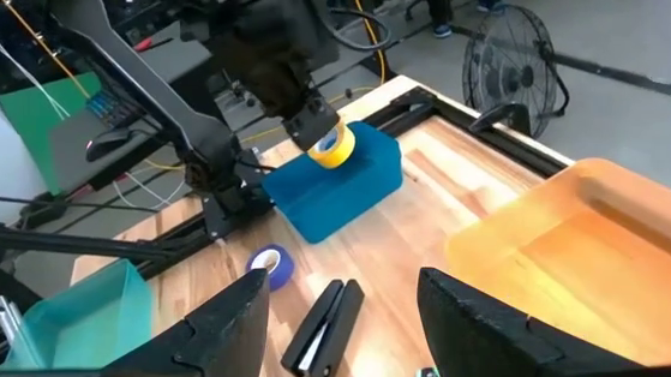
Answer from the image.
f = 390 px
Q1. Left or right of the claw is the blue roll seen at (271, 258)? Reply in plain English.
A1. To grasp the blue roll seen at (271, 258), the jaws have to slide left.

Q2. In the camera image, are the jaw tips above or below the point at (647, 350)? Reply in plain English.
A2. The jaw tips appear above the point at (647, 350) in the camera image.

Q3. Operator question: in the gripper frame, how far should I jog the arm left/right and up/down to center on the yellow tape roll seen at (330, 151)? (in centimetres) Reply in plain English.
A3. In the tool frame, pointing the fingers straight at the yellow tape roll seen at (330, 151) calls for a shift of 1.2 cm right and 3.9 cm down.

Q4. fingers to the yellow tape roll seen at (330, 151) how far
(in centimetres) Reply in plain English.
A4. The yellow tape roll seen at (330, 151) lies roughly 38.8 cm from the fingertips.

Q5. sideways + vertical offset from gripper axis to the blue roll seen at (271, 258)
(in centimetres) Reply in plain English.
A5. The in-plane displacement from the gripper axis to the blue roll seen at (271, 258) amounts to 6.7 cm left and 18.8 cm down.

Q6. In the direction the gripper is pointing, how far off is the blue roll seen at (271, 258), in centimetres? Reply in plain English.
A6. Depth-wise, along the approach, the blue roll seen at (271, 258) lies in front of the fingers by 38.9 cm.

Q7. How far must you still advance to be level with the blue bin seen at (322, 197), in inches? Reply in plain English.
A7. The gripper's remaining advance to be level with the blue bin seen at (322, 197) is 15.6 in.

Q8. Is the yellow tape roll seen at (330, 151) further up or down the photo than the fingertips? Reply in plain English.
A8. In the photo, the yellow tape roll seen at (330, 151) appears further up.

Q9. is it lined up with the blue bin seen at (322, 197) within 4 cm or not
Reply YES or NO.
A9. NO.

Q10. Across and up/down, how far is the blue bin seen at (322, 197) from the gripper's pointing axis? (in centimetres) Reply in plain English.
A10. In the gripper frame, pointing the fingers straight at the blue bin seen at (322, 197) calls for a shift of 0.2 cm right and 10.2 cm down.

